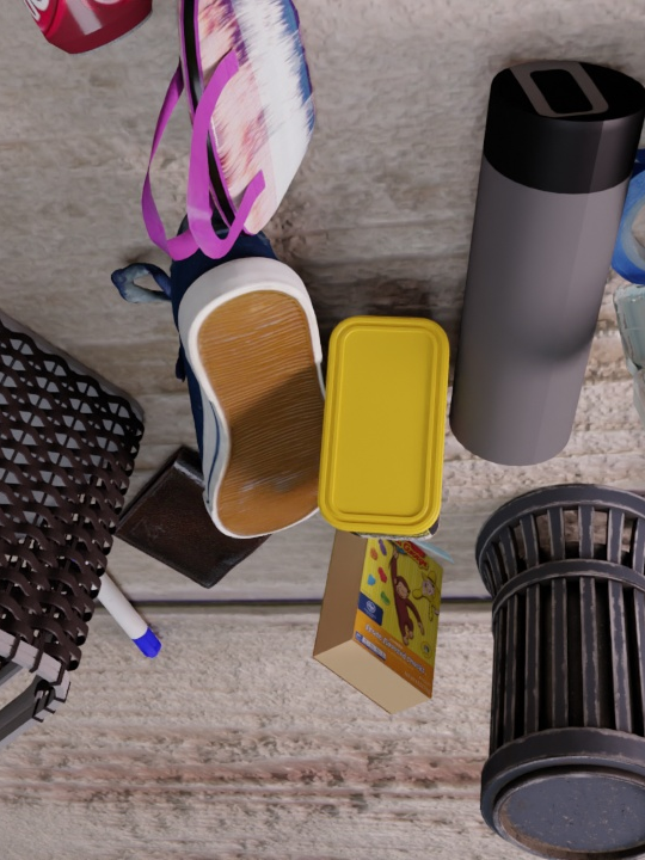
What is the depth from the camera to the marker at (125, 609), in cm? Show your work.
Opposite edges: (100, 581), (156, 656)
Real size across the line of sight ≈ 8.2 cm
Apparent size = √((156 - 100)² + (656 - 581)²) = 94 px
Focal length ≈ 1100 px
Distance from the camera = focal length × real size / apparent size = 1100 × 8.2 / 94 = 96.0 cm
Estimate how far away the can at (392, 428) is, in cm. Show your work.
Opposite edges: (391, 316), (377, 536)
Real size across the line of sight ≈ 14.1 cm
Apparent size = √((391 - 377)² + (536 - 316)²) = 220 px
Distance from the camera = focal length × real size / apparent size = 1100 × 14.1 / 220 = 70.5 cm
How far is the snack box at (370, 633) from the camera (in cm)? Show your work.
Opposite edges: (411, 541), (385, 710)
Real size across the line of sight ≈ 13.3 cm
Apparent size = √((411 - 385)² + (710 - 541)²) = 171 px
Distance from the camera = focal length × real size / apparent size = 1100 × 13.3 / 171 = 85.6 cm
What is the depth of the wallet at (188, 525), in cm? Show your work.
Opposite edges: (145, 483), (231, 569)
Real size across the line of sight ≈ 9.8 cm
Apparent size = √((231 - 145)² + (569 - 483)²) = 122 px
Distance from the camera = focal length × real size / apparent size = 1100 × 9.8 / 122 = 88.4 cm
